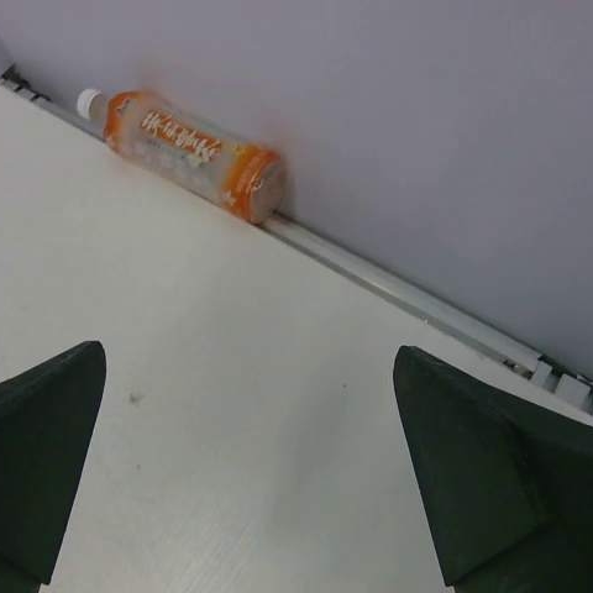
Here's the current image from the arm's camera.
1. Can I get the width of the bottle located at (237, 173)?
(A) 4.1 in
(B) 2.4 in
B
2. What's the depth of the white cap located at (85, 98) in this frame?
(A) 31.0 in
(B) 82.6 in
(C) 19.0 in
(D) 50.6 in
C
